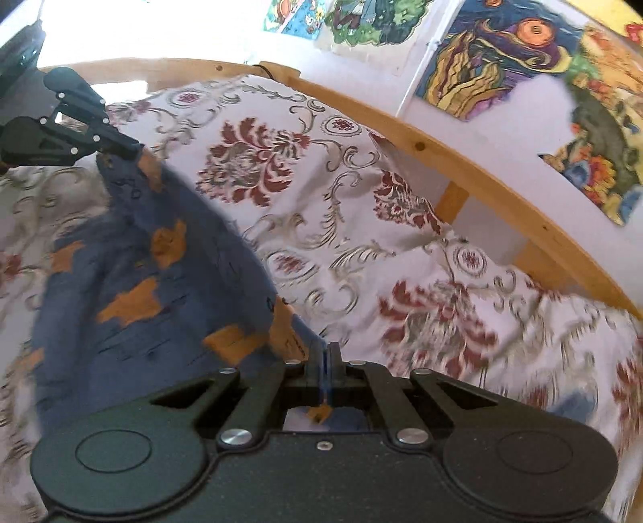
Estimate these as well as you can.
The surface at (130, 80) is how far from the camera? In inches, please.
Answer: I'd estimate 16.1 inches.
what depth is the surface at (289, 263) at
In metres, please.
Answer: Depth: 0.364 metres.
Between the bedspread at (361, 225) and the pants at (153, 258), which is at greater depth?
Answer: The bedspread is the farther one.
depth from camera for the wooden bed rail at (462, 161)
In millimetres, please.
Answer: 483 millimetres or so.
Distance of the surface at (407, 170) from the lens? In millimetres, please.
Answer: Roughly 543 millimetres from the viewpoint.
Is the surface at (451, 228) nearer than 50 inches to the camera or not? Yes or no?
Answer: yes
